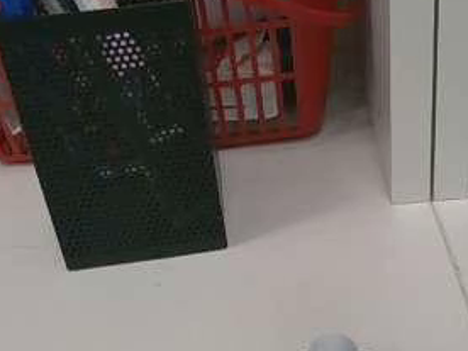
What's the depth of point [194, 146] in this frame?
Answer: 27.5 cm
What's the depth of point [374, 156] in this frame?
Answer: 35.9 cm
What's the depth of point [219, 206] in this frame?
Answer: 28.9 cm
